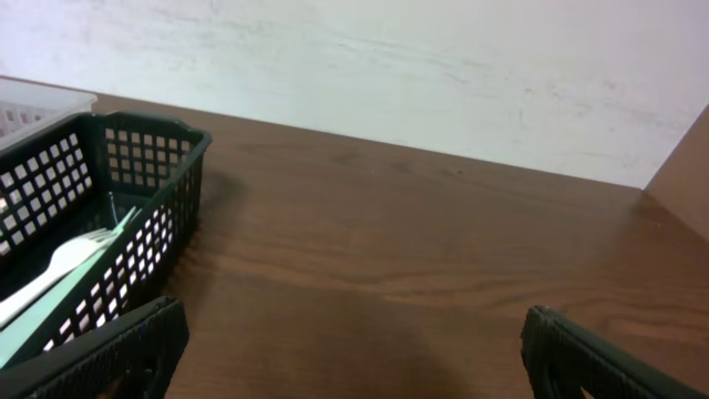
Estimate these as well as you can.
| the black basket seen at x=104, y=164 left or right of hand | left |
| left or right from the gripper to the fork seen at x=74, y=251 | left |
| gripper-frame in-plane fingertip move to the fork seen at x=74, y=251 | left 22.1 cm, down 8.5 cm |
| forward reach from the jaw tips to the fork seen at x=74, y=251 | 16.7 cm |
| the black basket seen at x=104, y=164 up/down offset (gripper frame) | down 4.5 cm |
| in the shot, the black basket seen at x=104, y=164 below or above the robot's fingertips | above |
